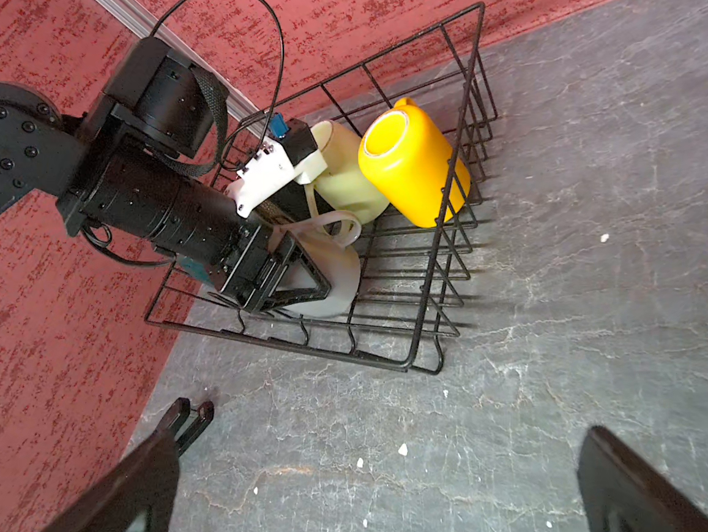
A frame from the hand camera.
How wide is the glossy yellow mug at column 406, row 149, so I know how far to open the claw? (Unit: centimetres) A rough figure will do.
Approximately 9 centimetres.

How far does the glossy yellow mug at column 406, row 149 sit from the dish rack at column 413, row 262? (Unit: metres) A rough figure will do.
Best guess: 0.14 metres.

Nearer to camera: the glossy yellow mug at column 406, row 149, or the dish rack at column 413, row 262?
I'd say the glossy yellow mug.

